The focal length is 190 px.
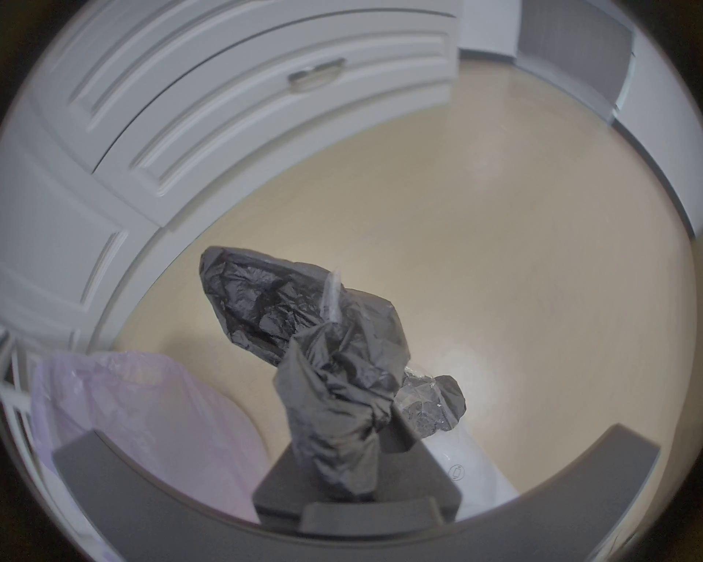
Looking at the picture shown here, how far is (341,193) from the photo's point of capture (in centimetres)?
30.9

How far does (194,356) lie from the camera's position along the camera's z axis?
0.853 feet

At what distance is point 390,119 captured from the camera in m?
0.381

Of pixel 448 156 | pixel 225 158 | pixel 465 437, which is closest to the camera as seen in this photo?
pixel 465 437

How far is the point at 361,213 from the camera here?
0.286 m

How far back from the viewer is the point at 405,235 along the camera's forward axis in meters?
0.258

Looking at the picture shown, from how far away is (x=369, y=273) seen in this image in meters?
0.249

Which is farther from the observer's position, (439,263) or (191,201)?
(191,201)

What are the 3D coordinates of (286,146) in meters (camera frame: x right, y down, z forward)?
(-0.129, -0.268, 0.317)

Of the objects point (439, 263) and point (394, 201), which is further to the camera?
point (394, 201)

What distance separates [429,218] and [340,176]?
18.1 cm

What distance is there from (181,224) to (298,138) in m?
0.299

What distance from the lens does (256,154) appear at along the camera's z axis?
0.293 metres

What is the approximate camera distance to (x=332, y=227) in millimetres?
286

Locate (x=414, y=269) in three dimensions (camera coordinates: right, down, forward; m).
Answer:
(0.082, -0.017, 0.239)

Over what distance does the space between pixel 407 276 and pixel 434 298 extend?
0.044 meters

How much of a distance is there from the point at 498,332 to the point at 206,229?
55.7 cm

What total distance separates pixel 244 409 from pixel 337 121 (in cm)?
54.2

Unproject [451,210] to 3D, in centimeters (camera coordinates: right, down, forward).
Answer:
(15.3, -10.9, 25.9)

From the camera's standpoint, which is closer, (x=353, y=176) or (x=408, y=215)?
(x=408, y=215)

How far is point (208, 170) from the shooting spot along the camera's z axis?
0.260 meters

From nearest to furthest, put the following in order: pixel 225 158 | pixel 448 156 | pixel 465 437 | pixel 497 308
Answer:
pixel 465 437 < pixel 497 308 < pixel 225 158 < pixel 448 156

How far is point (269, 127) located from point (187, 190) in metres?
0.189
